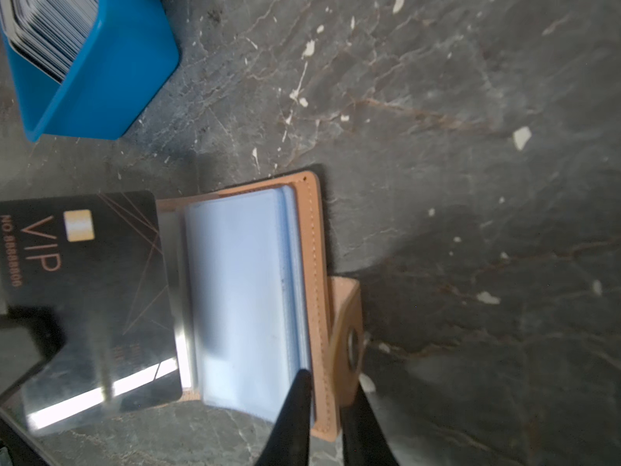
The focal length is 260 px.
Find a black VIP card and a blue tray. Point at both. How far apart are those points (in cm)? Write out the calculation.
Black VIP card: at (77, 246), depth ≈ 10.3 cm
Blue tray: at (126, 60), depth ≈ 12.8 cm
Offset across the image ≈ 8.5 cm
Depth offset = 12.8 - 10.3 = 2.5 cm
Total distance = √(offset across the image² + depth offset²) = √(8.5² + 2.5²) = 8.9 cm
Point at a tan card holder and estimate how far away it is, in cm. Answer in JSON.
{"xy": [333, 295], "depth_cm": 10.7}
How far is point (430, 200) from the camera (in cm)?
9.2
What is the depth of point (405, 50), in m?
0.09
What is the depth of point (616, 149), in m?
0.07
